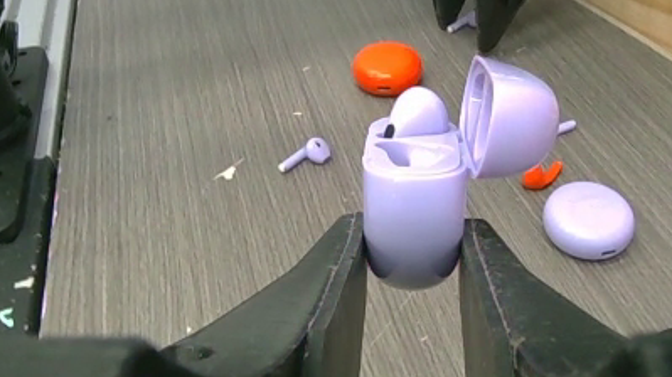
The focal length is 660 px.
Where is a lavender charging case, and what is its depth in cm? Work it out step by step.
Pixel: (418, 177)
Edges: (368, 251), (516, 70)
Size in the image = sqrt((516 - 368)**2 + (251 - 70)**2) = 234 px
Real size ~ 4.5 cm
Depth = focal length * real size / size in the image = 660 * 4.5 / 234 = 12.7 cm
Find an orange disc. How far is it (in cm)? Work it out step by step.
Pixel: (388, 68)
Edges: (352, 69), (421, 69)
Size in the image = 421 - 352 = 69 px
Real size ~ 4.8 cm
Depth = focal length * real size / size in the image = 660 * 4.8 / 69 = 45.9 cm
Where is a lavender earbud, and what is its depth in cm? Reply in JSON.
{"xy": [317, 152], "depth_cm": 40.5}
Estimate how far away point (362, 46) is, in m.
0.52
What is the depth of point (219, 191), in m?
0.39
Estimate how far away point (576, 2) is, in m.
0.58
